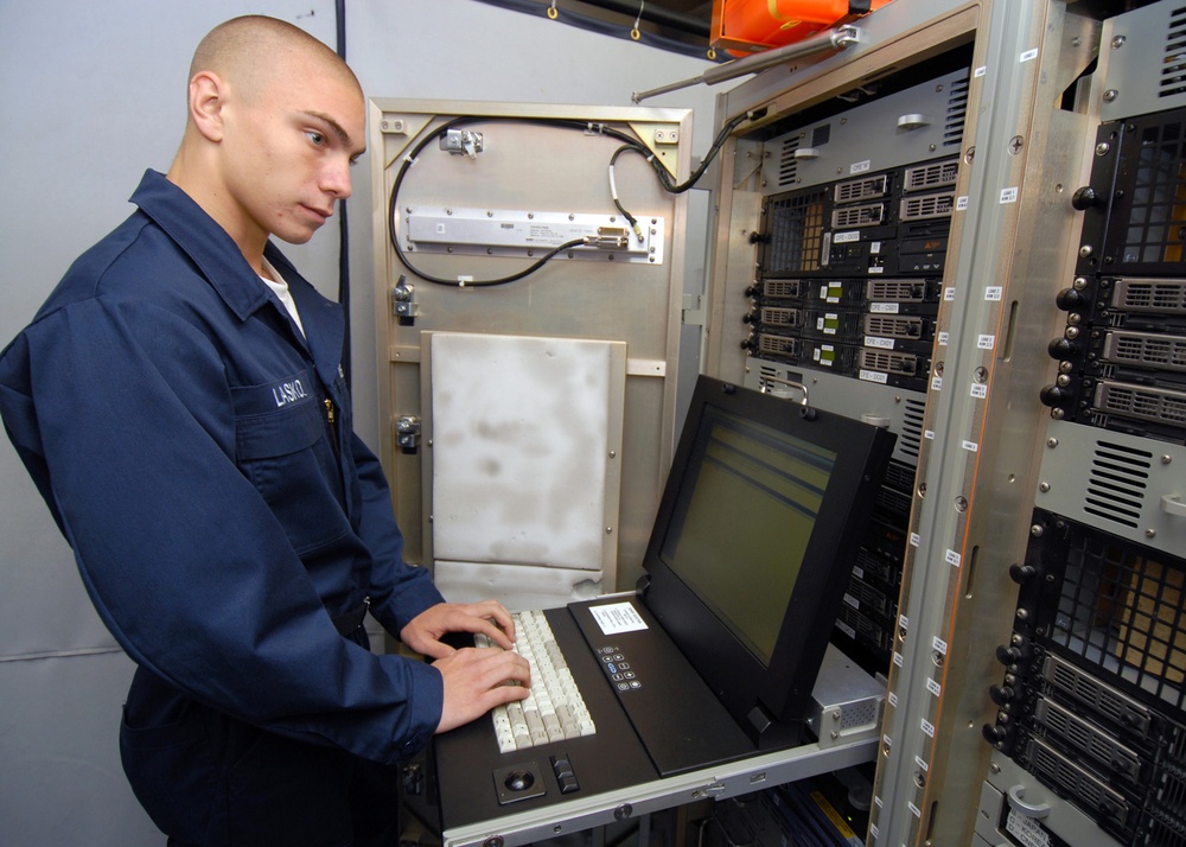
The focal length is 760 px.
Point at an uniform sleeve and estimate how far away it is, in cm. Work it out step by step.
Position in the image: (387, 549)
Endpoints: (356, 435), (406, 623)
Span in pixels = sqrt((406 - 356)^2 + (623 - 435)^2) = 195 px
Real span: about 27.8 cm
Depth = focal length * real span / span in pixels = 760 * 27.8 / 195 = 108.3 cm
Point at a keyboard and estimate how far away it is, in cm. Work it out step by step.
Position in the image: (546, 693)
Endpoints: (533, 612), (544, 743)
Span in pixels = sqrt((544 - 533)^2 + (743 - 612)^2) = 131 px
Real span: about 14.5 cm
Depth = focal length * real span / span in pixels = 760 * 14.5 / 131 = 84.1 cm
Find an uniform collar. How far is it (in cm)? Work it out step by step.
Position in the image: (238, 269)
Endpoints: (139, 186), (340, 352)
Span in pixels = sqrt((340 - 139)^2 + (352 - 186)^2) = 261 px
Real span: about 27.5 cm
Depth = focal length * real span / span in pixels = 760 * 27.5 / 261 = 80.1 cm
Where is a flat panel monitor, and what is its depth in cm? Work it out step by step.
Position in the image: (762, 547)
Endpoints: (747, 732), (776, 397)
Span in pixels = sqrt((776 - 747)^2 + (732 - 397)^2) = 336 px
Real span: about 37.6 cm
Depth = focal length * real span / span in pixels = 760 * 37.6 / 336 = 85.0 cm
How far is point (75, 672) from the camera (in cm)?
140.4
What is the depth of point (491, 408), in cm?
123.8
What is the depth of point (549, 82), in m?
1.49
